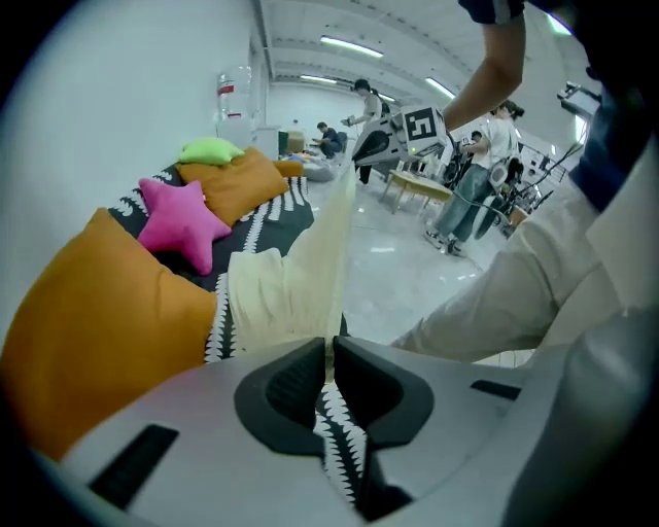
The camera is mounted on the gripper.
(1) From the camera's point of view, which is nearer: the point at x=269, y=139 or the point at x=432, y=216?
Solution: the point at x=269, y=139
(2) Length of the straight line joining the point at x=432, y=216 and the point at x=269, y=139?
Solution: 8.9 ft
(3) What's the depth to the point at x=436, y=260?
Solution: 4.5 ft
